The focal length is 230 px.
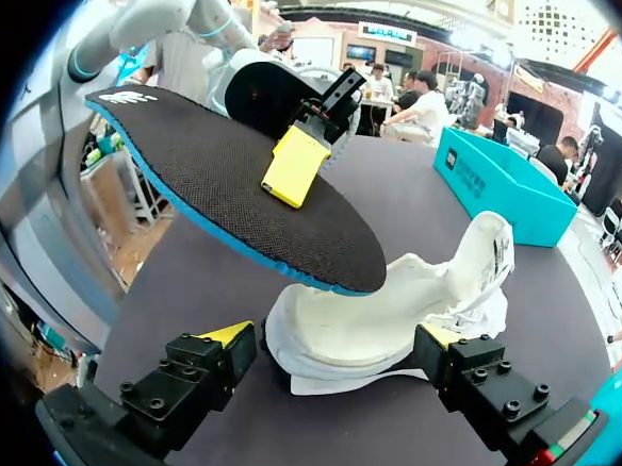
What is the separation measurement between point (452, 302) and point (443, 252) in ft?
0.63

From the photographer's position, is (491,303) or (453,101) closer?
(491,303)

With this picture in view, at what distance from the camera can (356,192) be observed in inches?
18.66

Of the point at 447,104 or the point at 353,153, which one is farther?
the point at 447,104

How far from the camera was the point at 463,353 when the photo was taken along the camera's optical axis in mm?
57

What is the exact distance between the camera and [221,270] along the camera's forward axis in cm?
31.1

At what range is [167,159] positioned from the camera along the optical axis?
0.226ft

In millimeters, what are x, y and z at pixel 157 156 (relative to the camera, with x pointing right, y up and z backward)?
(-58, 29, -66)

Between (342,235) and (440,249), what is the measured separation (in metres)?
0.31

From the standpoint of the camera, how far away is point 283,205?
0.10 m

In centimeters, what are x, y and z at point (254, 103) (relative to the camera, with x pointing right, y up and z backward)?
(-5.1, 11.0, -16.5)

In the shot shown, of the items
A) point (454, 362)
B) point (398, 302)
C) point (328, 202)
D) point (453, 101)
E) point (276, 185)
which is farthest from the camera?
point (453, 101)

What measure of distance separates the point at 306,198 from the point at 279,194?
1.9cm

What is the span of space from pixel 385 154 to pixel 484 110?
4.78m

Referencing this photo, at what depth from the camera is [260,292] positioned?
0.28 metres

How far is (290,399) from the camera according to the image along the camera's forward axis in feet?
0.59

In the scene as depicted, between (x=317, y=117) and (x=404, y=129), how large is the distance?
227.5 cm

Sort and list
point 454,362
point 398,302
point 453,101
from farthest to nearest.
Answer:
point 453,101 → point 398,302 → point 454,362

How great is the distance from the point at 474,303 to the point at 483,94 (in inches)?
195.25

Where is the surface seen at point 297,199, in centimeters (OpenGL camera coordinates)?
(-0.6, 1.5, -9.9)

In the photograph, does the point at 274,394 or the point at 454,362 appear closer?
the point at 454,362

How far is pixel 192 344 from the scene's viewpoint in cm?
7.0

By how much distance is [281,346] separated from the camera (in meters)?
0.15
